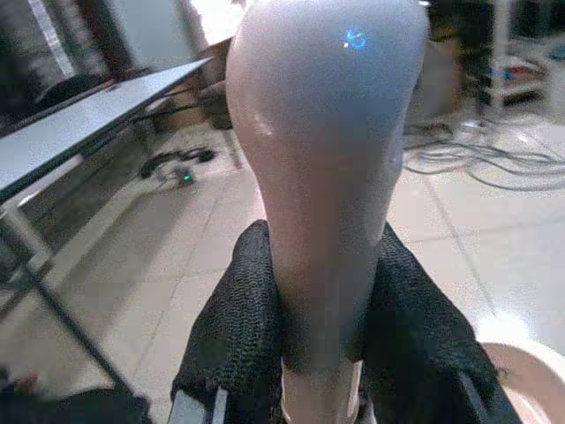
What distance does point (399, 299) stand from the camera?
6.8cm

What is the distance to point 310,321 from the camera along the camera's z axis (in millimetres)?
66

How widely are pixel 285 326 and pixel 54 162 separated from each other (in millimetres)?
940

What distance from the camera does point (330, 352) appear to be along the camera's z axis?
7.2 cm

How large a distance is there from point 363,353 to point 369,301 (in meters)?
0.015

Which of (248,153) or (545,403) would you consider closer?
(248,153)

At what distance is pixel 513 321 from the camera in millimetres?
860

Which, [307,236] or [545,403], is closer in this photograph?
[307,236]

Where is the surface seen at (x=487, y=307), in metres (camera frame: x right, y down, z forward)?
(0.508, 0.239, 0.902)

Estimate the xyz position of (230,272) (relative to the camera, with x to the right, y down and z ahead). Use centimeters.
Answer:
(-1.1, 1.2, 7.5)

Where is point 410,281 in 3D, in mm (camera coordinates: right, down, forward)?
(24, 13, 69)

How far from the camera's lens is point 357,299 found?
67 mm

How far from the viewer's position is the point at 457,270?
101.7 cm

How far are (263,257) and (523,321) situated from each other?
100.2 cm

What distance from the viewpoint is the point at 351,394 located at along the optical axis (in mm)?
94

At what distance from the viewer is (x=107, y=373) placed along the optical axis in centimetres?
91.8

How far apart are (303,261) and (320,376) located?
3.2 cm

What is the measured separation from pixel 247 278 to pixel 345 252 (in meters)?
0.019

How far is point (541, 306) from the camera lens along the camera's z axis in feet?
2.852

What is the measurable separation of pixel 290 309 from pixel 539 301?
3.424 feet

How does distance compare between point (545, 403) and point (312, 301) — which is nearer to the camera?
point (312, 301)
